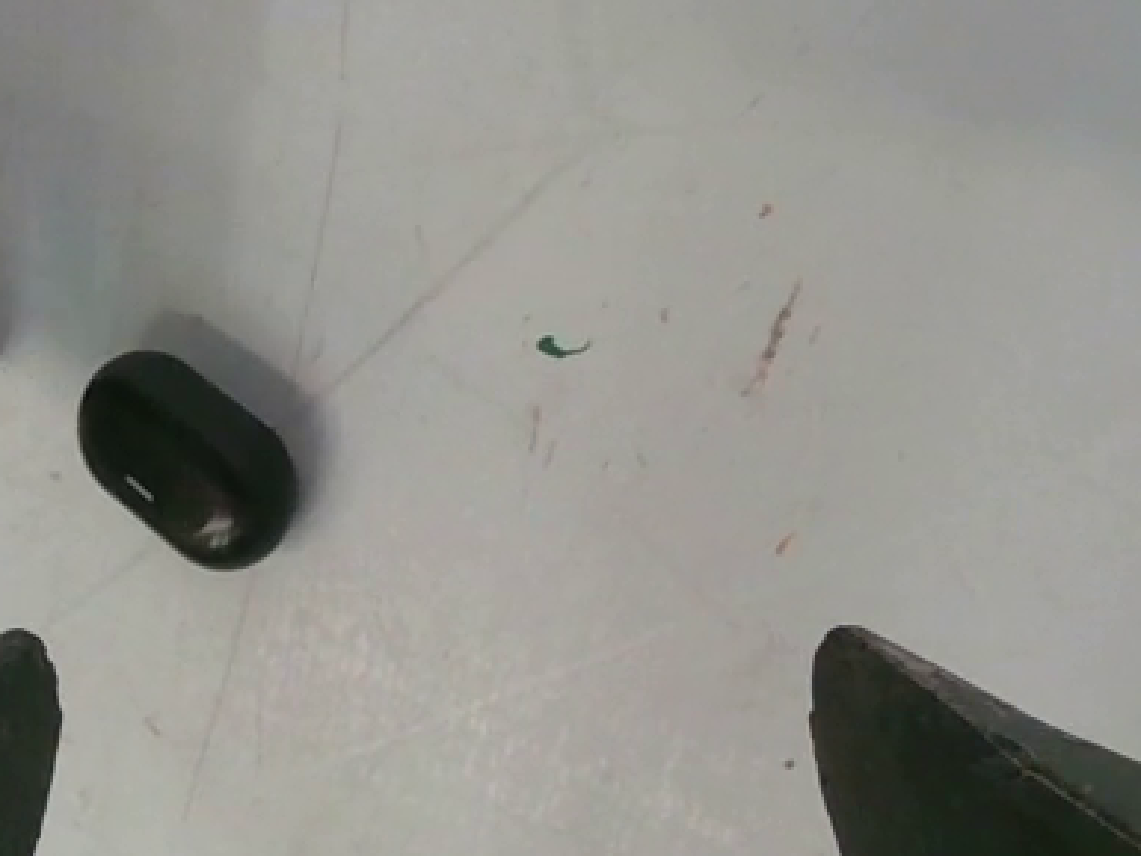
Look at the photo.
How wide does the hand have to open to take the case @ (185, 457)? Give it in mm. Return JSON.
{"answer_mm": 37}
